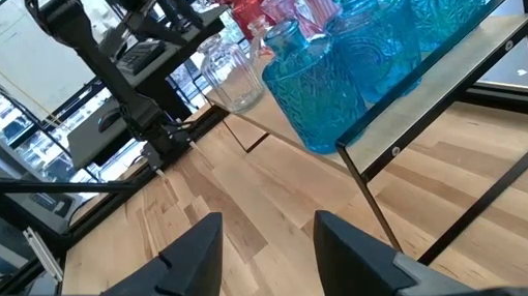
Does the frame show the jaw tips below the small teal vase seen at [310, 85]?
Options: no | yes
yes
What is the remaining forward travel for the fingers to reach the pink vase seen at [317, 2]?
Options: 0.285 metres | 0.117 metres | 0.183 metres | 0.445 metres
0.285 metres
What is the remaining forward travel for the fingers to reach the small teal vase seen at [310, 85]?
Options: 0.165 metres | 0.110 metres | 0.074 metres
0.165 metres
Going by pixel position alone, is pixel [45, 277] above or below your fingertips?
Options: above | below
below
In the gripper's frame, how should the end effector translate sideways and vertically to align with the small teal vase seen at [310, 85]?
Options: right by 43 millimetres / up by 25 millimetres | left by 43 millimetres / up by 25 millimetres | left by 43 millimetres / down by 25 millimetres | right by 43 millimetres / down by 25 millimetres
right by 43 millimetres / up by 25 millimetres
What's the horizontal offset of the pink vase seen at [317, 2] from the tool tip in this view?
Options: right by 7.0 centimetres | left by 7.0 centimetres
right by 7.0 centimetres
